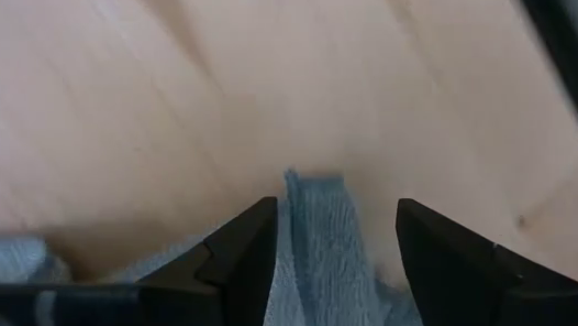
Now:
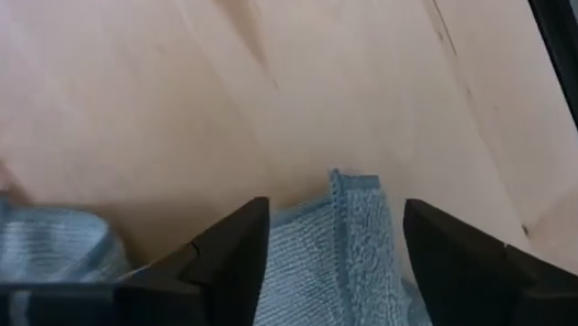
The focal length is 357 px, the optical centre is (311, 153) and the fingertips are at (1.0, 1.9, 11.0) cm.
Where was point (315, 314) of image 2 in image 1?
[275, 324]
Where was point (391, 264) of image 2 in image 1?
[361, 268]
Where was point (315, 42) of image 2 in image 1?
[259, 37]
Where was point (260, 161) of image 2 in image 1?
[207, 168]
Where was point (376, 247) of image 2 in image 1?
[342, 250]
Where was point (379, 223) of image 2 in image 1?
[344, 225]
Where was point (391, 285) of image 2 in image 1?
[362, 290]
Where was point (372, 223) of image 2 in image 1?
[335, 226]
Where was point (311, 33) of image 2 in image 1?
[254, 28]
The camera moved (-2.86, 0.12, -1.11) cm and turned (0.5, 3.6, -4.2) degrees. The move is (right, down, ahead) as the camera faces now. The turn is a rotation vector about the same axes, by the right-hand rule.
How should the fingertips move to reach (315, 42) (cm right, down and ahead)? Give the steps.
Match in image 1: (259, 37)
Lens distortion: small
With the camera's turn undone = (259, 37) rotated by (-0.5, -3.6, 4.2) degrees = (245, 35)
Parallax in x = 245 − 315 = -70 px
Pixels from centre = 245 − 311 = -66 px
Depth = (focal length × move right − pixels from centre × move ahead) ÷ parallax = (357 × (-2.86) − (-66) × (-1.11)) ÷ (-70) = (-1021.02 − 73.26) ÷ (-70) = -1094.28 ÷ (-70) = 15.6 cm
Right of the camera = (x − centre x) × depth ÷ focal length = (315 − 311) × 15.6 ÷ 357 = 0.2 cm
Down from the camera = (y − centre y) × depth ÷ focal length = (42 − 153) × 15.6 ÷ 357 = -4.9 cm
Offset = (right, down, depth) − fingertips = (0.2, -4.9, 15.6) − (1.0, 1.9, 11.0) = (-0.8, -6.8, 4.6) cm
Between the fingers? no
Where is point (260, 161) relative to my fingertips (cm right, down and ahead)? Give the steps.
Match in image 1: (207, 168)
Lens distortion: small
With the camera's turn undone = (207, 168) rotated by (-0.5, -3.6, 4.2) degrees = (181, 163)
Parallax in x = 181 − 260 = -79 px
Pixels from centre = 181 − 311 = -130 px
Depth = (focal length × move right − pixels from centre × move ahead) ÷ parallax = (357 × (-2.86) − (-130) × (-1.11)) ÷ (-79) = (-1021.02 − 144.3) ÷ (-79) = -1165.32 ÷ (-79) = 14.8 cm
Right of the camera = (x − centre x) × depth ÷ focal length = (260 − 311) × 14.8 ÷ 357 = -2.1 cm
Down from the camera = (y − centre y) × depth ÷ focal length = (161 − 153) × 14.8 ÷ 357 = 0.3 cm
Offset = (right, down, depth) − fingertips = (-2.1, 0.3, 14.8) − (1.0, 1.9, 11.0) = (-3.1, -1.6, 3.8) cm
Between the fingers? no
